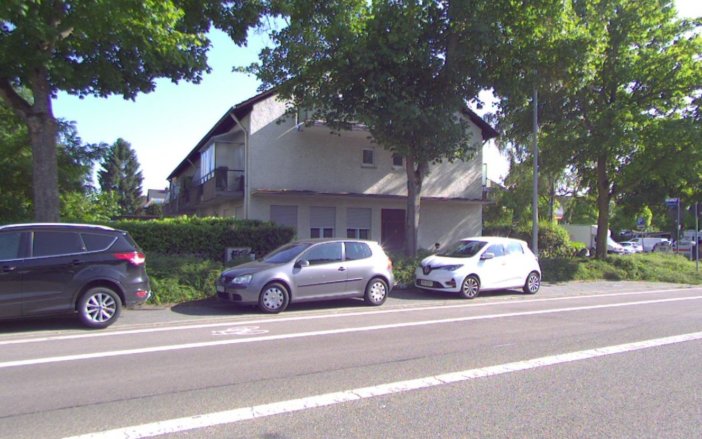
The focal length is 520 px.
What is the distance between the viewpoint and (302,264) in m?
10.9

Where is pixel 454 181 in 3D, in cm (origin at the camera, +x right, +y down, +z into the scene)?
(516, -181, 2635)

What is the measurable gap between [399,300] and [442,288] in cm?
294

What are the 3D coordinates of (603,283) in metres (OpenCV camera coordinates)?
(8.23, 2.01, 17.28)

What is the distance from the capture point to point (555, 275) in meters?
18.8

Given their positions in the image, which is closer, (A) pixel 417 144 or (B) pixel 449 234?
(A) pixel 417 144

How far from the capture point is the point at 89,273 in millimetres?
8545

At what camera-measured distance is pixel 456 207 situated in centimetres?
2635

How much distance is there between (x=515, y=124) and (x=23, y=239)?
1925 centimetres

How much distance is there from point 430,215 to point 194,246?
12.9 meters

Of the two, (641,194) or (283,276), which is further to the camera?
(641,194)

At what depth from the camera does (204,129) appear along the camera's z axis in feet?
89.2

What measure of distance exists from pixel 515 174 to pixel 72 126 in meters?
24.9

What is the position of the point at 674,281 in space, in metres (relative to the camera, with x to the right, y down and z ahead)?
(11.40, 2.12, 18.77)

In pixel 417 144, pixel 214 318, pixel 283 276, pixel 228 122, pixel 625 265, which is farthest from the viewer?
pixel 228 122

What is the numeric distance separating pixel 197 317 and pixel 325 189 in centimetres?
1310

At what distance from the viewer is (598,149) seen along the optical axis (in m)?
19.8

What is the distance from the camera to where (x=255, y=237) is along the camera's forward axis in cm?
1725

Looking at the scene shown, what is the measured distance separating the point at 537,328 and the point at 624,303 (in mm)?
4758

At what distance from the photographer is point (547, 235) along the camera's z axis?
25175 mm

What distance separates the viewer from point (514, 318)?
9219mm

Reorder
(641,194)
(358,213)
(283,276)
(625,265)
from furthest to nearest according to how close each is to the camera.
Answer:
(641,194) > (358,213) > (625,265) > (283,276)

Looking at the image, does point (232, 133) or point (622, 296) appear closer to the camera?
point (622, 296)
